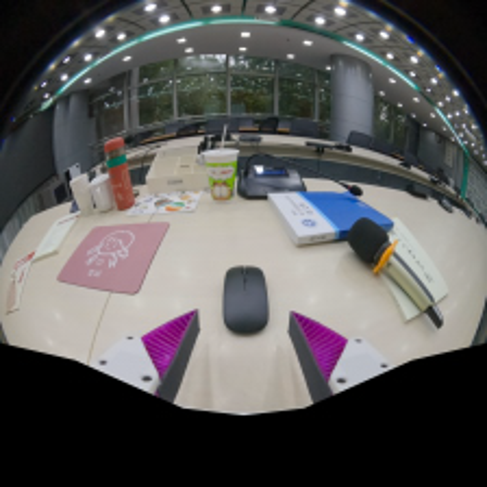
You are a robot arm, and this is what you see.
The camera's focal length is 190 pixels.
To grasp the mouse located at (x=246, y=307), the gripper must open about 5 centimetres.
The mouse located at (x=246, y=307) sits 22 centimetres from the camera.
